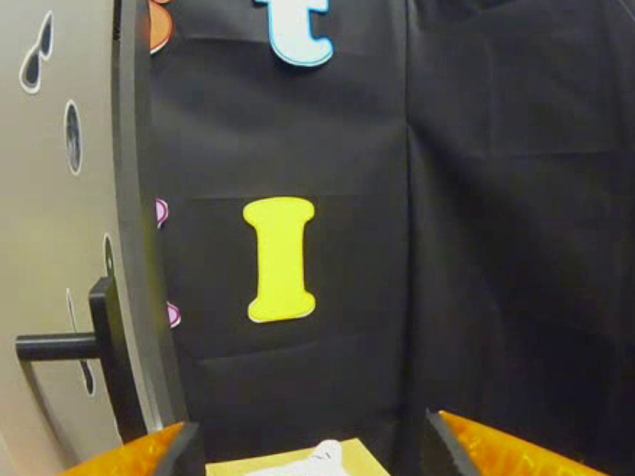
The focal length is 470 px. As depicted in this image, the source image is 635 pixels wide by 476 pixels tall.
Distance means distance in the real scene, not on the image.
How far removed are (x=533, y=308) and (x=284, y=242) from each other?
1.669 feet

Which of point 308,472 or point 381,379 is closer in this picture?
point 308,472

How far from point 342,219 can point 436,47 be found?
48.4cm

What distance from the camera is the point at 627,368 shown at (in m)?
0.63

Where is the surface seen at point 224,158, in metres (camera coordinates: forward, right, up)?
(0.901, -0.180, 0.178)

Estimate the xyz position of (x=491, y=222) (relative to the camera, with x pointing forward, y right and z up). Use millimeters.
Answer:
(877, 337, 34)

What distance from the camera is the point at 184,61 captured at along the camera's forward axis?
850 mm

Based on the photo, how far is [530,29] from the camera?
2.349 feet

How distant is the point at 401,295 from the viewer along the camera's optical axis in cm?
104.7

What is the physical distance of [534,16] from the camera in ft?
2.30

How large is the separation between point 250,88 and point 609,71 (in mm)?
664

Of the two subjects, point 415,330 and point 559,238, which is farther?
point 415,330

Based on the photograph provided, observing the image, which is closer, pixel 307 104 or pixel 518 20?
pixel 518 20

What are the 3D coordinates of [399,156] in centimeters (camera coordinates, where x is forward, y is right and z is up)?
(100.7, 18.0, 20.1)

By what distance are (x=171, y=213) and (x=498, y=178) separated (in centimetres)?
62.8

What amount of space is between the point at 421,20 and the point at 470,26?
6.60 inches

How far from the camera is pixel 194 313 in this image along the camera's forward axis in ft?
3.02

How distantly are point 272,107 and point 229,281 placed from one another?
16.09 inches

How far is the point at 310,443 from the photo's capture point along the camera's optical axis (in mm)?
1042

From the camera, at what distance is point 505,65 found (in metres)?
0.78

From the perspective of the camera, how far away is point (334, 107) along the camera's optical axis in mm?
951
